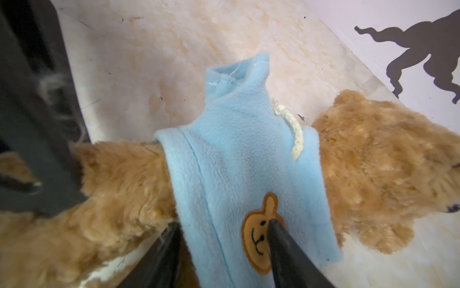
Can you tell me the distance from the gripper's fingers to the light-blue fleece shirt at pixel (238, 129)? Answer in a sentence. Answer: Right now, the light-blue fleece shirt at pixel (238, 129) is 57 millimetres from the gripper tips.
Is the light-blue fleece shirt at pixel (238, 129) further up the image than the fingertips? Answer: Yes.
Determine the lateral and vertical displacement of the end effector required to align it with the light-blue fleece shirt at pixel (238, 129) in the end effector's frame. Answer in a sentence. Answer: To center the light-blue fleece shirt at pixel (238, 129) on the tool axis, the gripper moves 11 millimetres right and 44 millimetres up.
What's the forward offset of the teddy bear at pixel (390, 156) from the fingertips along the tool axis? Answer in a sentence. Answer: In the pointing direction, the distance still to close between the jaws and the teddy bear at pixel (390, 156) is 31 millimetres.
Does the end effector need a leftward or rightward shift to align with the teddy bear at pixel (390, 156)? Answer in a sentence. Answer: The lateral correction needed for the teddy bear at pixel (390, 156) is to the right.
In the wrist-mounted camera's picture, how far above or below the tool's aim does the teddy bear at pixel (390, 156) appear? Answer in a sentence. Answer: The vertical component of the teddy bear at pixel (390, 156)'s offset from the gripper axis, in the wrist image, is 26 millimetres up.
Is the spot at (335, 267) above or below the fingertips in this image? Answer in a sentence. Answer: In the image, the spot at (335, 267) is below the fingertips.
